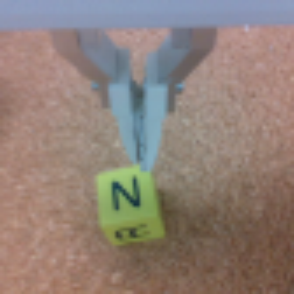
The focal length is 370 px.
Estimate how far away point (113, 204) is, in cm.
20.8
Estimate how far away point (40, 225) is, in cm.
24.5
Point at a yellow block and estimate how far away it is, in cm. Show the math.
Pixel: (127, 211)
Opposite edges: (119, 173), (135, 238)
Size in the image = √((135 - 119)² + (238 - 173)²) = 67 px
Real size ≈ 3.9 cm
Depth = focal length × real size / size in the image = 370 × 3.9 / 67 = 21.5 cm
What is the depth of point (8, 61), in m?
0.340
